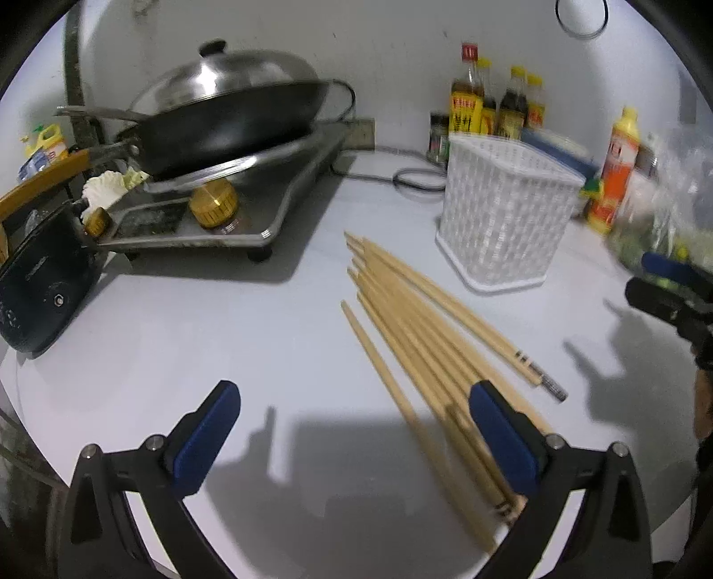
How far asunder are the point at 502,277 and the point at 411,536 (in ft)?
0.676

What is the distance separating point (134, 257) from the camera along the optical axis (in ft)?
0.979

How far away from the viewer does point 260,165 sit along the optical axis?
259mm

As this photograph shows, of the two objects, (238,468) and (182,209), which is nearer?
(238,468)

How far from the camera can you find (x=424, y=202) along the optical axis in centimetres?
35.0

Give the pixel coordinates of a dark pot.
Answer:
[40, 285]

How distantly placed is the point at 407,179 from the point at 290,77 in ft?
0.827

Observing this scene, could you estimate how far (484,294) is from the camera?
0.224 metres

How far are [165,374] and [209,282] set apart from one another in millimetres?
109

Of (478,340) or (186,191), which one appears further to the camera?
(186,191)

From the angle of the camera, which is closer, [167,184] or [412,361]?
[412,361]

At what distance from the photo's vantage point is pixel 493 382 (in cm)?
16.1

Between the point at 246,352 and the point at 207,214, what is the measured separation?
0.110 m

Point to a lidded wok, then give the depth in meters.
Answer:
[227,112], 0.197 meters

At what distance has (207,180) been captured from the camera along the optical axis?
0.799 ft

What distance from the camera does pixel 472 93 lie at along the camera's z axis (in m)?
0.332

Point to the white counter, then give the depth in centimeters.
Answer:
(249, 330), 20.7 centimeters

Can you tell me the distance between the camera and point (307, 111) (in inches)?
10.78

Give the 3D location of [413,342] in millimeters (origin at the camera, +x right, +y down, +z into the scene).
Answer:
(42, 27, 187)

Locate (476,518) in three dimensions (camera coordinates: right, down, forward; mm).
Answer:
(68, 119, 105)

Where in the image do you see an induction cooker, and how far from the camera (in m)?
(223,209), 0.185 m
